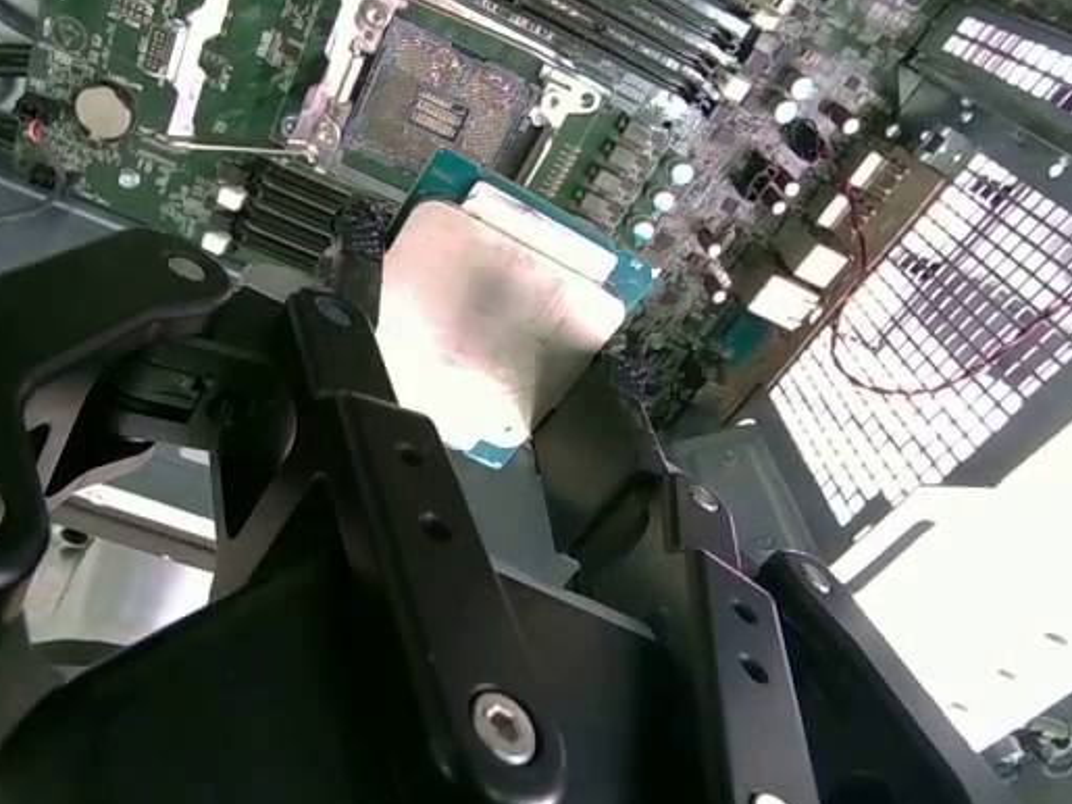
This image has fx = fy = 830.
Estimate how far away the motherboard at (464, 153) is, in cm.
31.2
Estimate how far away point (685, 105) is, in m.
0.300
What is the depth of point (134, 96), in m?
0.304
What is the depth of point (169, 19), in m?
0.288
